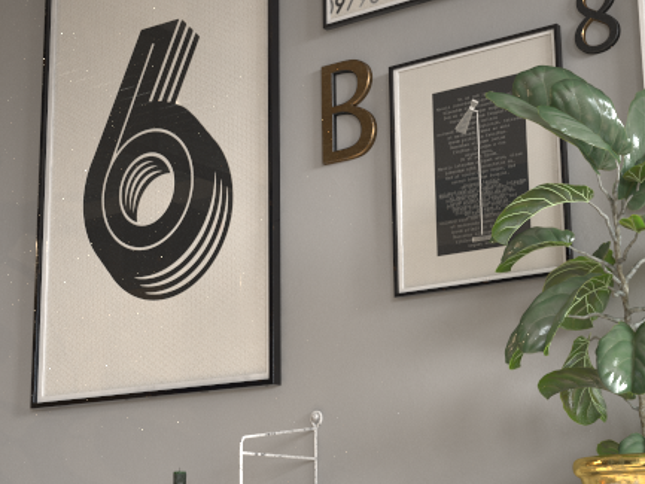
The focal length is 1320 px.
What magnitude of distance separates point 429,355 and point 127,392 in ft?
2.83

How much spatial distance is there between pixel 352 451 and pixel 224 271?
564 millimetres

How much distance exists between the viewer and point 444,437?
2751 millimetres

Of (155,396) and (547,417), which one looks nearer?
(547,417)

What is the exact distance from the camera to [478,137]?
111 inches

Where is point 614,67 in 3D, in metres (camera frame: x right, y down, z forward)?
(0.59, -0.35, 2.67)

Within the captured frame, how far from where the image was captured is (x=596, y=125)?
2159mm

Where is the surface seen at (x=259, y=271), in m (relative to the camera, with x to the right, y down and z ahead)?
(-0.15, 0.07, 3.09)

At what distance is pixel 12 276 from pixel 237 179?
83 cm

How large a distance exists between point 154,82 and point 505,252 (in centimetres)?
135

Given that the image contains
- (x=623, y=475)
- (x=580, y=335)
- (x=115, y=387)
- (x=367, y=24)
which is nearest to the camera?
(x=623, y=475)

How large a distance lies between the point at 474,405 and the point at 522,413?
0.11m

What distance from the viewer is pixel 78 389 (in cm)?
338

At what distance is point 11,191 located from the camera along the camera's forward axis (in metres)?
3.71

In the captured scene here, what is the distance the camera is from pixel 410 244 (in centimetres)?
286

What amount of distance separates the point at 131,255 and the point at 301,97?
61 centimetres

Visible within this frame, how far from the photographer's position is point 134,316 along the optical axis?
3307mm

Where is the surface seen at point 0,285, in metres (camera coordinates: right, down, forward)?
(-0.90, 0.12, 3.66)

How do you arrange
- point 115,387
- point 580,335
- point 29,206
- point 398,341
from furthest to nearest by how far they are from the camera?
point 29,206
point 115,387
point 398,341
point 580,335

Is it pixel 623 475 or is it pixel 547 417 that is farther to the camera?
pixel 547 417

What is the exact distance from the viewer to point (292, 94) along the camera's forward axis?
3161mm

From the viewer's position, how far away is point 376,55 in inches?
120

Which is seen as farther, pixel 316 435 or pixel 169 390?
pixel 169 390
